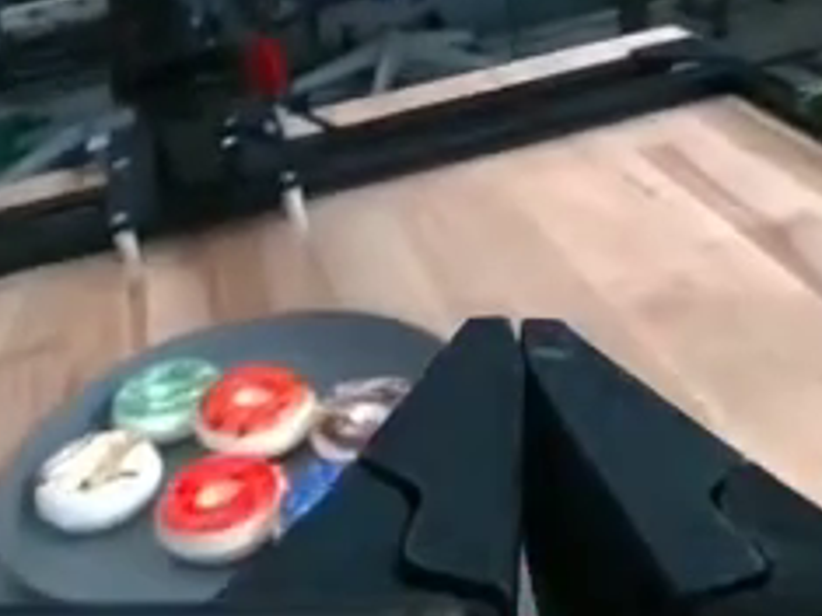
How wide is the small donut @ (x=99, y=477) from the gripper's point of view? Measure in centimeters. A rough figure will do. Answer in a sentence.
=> My estimate is 5 cm.
